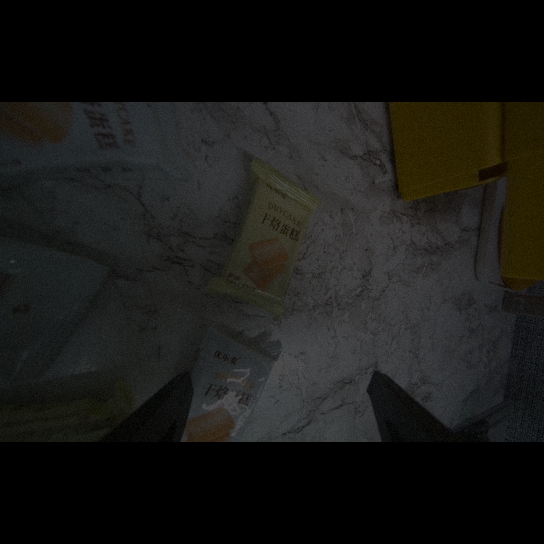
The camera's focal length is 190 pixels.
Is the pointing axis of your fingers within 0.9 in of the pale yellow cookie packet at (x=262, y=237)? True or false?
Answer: false
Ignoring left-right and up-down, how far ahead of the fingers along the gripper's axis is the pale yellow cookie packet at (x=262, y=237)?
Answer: 2.0 in
